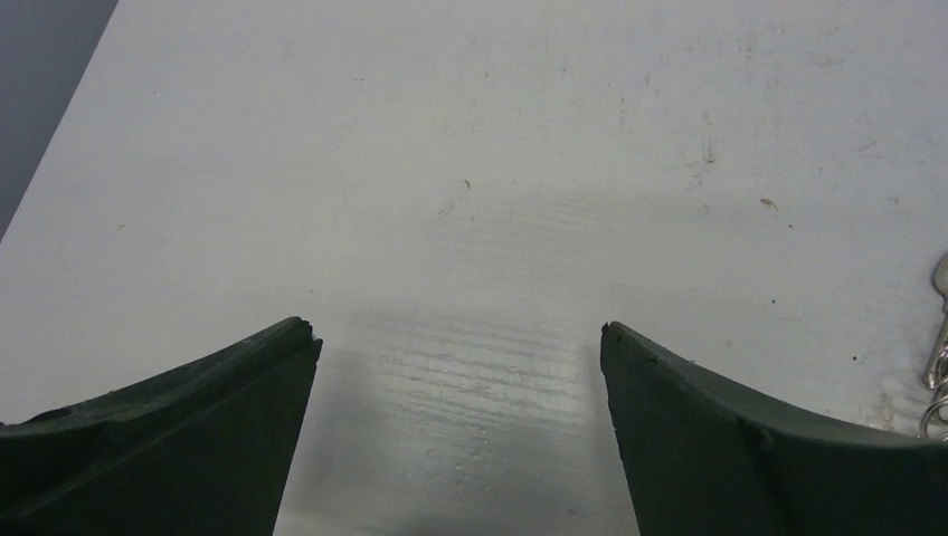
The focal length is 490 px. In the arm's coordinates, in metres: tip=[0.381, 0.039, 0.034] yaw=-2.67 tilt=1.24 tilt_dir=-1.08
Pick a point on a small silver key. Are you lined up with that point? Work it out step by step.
Small silver key: pixel (939, 352)
Going straight down, the gripper lands at: (462, 347)
Offset right in the picture ≈ 0.161 m
Offset up in the picture ≈ -0.004 m
Picture right, in the arm's axes = (cos(yaw), sin(yaw)) = (cos(-2.67), sin(-2.67)) = (-0.891, -0.454)
Picture up, in the arm's axes = (-sin(yaw), cos(yaw)) = (0.454, -0.891)
Move = offset right × picture right + offset up × picture up = 0.161 × (-0.891, -0.454) + (-0.004) × (0.454, -0.891) = (-0.145, -0.070) m
Goal = tip + move = (0.381, 0.039) + (-0.145, -0.070) = (0.236, -0.031) m
Length of the move = √((-0.145)² + (-0.070)²) = 0.161 m
Lined up (within 0.02 m)? 0.161 ≥ 0.02, so no
